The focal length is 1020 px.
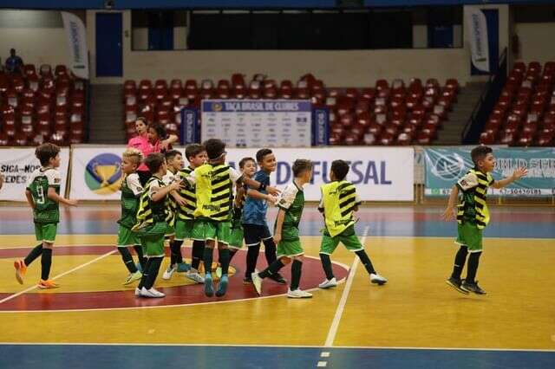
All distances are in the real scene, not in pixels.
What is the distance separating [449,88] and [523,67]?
265 centimetres

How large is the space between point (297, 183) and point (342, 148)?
1567 centimetres

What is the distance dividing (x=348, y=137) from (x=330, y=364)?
25.0 meters

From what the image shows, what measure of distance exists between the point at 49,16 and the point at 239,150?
14876 mm

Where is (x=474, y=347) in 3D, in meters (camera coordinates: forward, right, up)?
(9.08, 1.76, -1.46)

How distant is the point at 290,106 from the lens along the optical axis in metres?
29.3

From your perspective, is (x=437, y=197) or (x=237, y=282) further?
(x=437, y=197)

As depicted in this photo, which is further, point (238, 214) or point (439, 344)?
point (238, 214)

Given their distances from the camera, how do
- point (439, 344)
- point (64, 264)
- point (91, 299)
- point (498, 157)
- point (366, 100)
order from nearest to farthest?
1. point (439, 344)
2. point (91, 299)
3. point (64, 264)
4. point (498, 157)
5. point (366, 100)

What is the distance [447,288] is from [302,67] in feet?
85.4

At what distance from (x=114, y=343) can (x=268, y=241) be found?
174 inches

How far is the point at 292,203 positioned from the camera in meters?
12.0

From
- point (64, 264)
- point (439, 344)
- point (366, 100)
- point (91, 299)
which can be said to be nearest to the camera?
point (439, 344)

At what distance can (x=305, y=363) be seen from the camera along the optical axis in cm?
843

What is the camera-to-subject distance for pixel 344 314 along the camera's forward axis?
10766mm

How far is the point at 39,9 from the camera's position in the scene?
36.0m

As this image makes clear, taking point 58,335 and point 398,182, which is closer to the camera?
point 58,335

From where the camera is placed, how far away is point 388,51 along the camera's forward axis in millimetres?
37781

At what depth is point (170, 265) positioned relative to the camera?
13.9m

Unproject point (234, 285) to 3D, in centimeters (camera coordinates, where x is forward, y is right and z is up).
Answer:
(1302, -55, -129)

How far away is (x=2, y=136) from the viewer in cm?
3347

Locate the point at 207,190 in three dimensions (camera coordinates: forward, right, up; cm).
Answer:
(1207, -83, -7)

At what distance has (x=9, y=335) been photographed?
9672 millimetres
